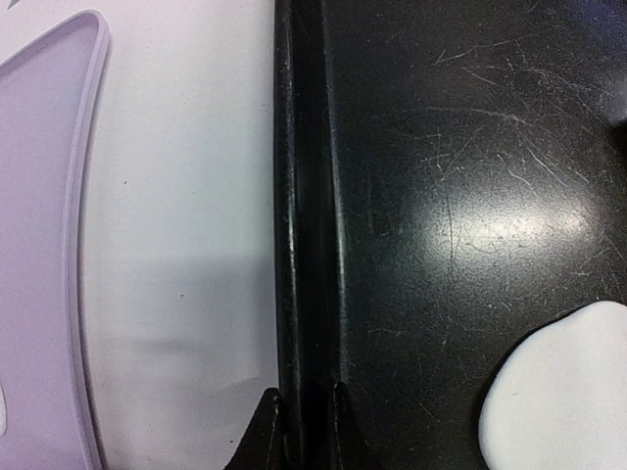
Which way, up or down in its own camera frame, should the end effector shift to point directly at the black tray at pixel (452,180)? up
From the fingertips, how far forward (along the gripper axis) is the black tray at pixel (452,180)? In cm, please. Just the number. 3.7
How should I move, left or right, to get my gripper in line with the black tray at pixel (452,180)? right
